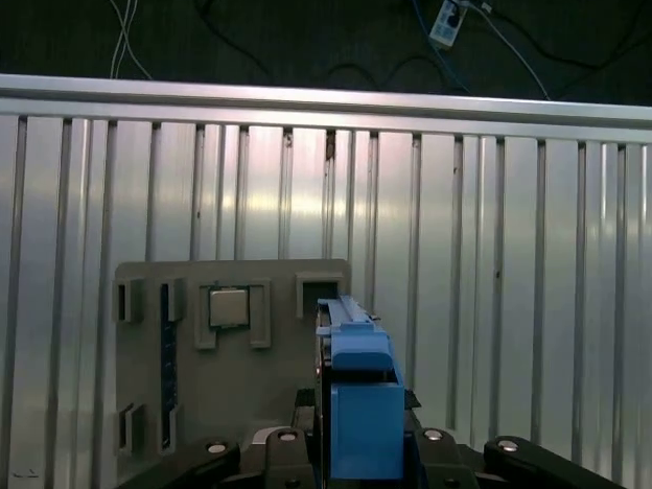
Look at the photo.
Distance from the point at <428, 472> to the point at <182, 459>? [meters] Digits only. 0.059
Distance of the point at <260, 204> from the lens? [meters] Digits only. 0.380
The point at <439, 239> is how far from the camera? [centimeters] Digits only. 38.5
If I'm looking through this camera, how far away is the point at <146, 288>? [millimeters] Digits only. 362
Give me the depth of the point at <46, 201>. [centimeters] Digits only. 37.2
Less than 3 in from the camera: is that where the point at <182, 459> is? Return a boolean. False
